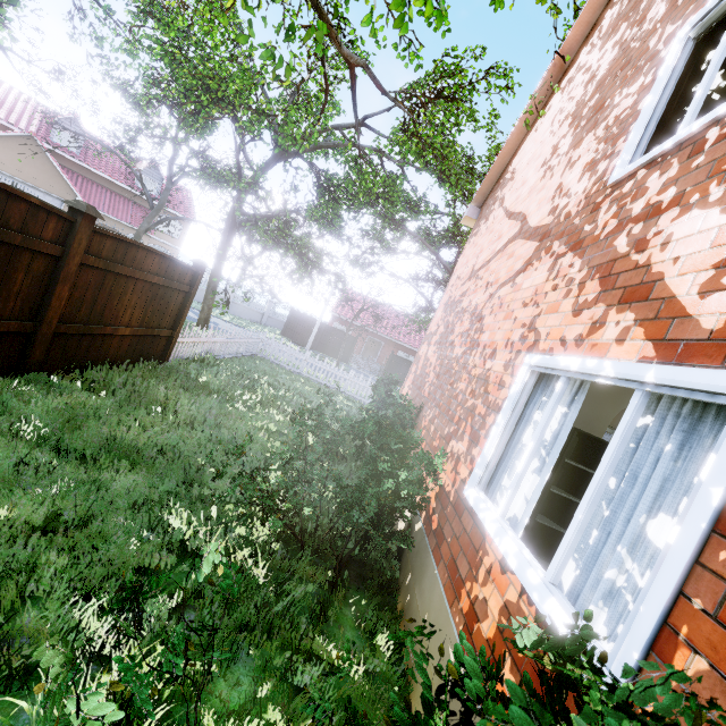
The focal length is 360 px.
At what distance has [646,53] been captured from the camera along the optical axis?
143 inches

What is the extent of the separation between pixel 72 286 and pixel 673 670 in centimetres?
645

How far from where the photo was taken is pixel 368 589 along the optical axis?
12.6 ft

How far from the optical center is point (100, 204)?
29719 millimetres

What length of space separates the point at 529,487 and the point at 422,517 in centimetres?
178

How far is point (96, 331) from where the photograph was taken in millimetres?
5711

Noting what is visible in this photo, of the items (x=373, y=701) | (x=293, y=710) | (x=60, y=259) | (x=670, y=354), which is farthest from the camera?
(x=60, y=259)

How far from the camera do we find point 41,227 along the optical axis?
420cm

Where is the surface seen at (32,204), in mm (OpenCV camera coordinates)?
(-3637, -1740, 3992)

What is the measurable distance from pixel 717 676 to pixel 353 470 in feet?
18.6

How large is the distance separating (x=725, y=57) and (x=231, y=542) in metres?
5.56

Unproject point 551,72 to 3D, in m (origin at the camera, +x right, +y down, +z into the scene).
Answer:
(3.55, -5.47, 6.82)

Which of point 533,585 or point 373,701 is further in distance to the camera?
point 373,701

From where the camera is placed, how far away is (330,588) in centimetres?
362

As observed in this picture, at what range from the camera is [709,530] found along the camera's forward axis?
4.31ft

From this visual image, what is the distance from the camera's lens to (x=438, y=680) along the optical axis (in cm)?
254

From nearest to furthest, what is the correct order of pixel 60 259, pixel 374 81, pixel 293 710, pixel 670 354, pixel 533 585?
1. pixel 670 354
2. pixel 533 585
3. pixel 293 710
4. pixel 60 259
5. pixel 374 81

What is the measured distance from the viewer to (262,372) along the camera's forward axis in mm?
11781

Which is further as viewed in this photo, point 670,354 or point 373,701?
point 373,701

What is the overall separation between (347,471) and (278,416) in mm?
2087

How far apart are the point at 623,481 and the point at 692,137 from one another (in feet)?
7.45

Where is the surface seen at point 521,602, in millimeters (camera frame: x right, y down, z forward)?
(907, 1375, 2080)

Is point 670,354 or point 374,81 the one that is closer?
point 670,354
